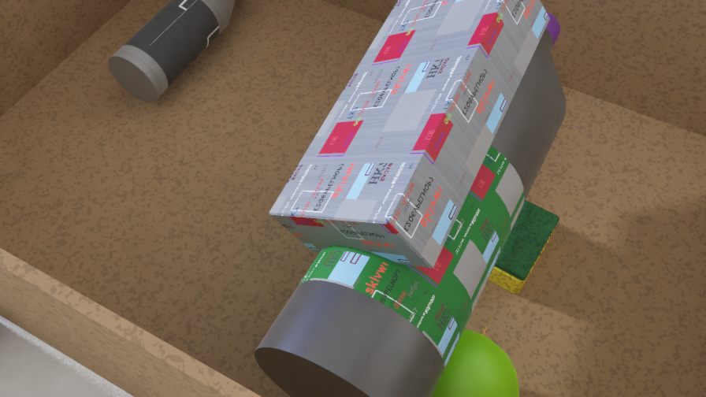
From the camera's viewpoint, is the box near x=412, y=128 closer in than pixel x=39, y=386?
(A) No
(B) Yes
=> (B)
Between pixel x=596, y=371 and pixel x=373, y=255, which is nearer the lens?
(A) pixel x=596, y=371
(B) pixel x=373, y=255
=> (B)
Estimate how far from the lens pixel x=442, y=348 is.
(A) 0.313 m
(B) 0.211 m
=> (A)
How much distance lies between pixel x=442, y=348 and the box near x=412, y=128, point to point?
(A) 0.196 m
(B) 0.059 m
(C) 0.356 m
(D) 0.108 m
=> (D)
